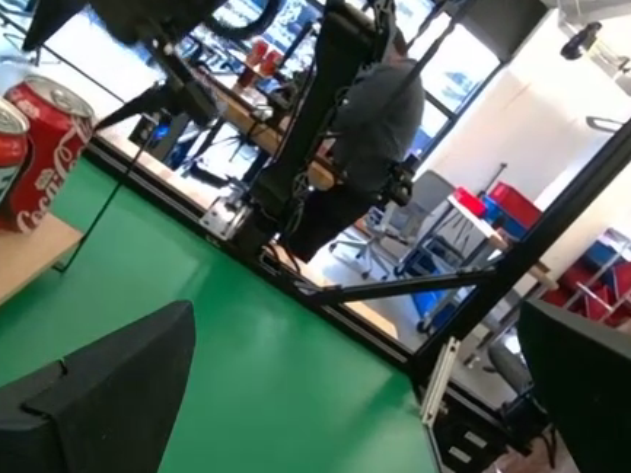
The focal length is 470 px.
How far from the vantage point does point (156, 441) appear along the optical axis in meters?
0.087

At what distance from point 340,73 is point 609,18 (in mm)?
4570

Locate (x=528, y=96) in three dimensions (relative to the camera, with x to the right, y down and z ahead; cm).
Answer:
(208.5, -137.1, 461.8)

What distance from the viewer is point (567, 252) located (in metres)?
4.422

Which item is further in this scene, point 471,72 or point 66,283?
point 471,72

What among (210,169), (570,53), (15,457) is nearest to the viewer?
(15,457)

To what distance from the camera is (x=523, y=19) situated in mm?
4545

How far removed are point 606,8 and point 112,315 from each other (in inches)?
185.99

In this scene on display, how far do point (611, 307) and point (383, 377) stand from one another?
4.066 m

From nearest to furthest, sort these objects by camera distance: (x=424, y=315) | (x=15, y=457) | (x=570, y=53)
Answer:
(x=15, y=457)
(x=424, y=315)
(x=570, y=53)

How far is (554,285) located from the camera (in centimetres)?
390.1

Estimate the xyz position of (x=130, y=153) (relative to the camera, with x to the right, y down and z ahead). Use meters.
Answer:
(-0.324, -0.145, 0.824)

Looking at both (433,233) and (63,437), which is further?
(433,233)

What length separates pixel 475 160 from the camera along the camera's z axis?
4.795 meters

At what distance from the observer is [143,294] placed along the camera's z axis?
1.743ft

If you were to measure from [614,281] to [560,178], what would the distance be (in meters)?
1.161

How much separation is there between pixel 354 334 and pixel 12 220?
1.881ft

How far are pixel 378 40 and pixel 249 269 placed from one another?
410 mm

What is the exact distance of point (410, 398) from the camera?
30.66 inches

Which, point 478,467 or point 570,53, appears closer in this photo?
point 478,467

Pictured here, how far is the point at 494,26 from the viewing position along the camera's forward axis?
180.65 inches

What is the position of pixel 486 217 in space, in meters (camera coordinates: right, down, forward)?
(1.674, -0.185, 4.634)

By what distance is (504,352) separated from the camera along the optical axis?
2.407m
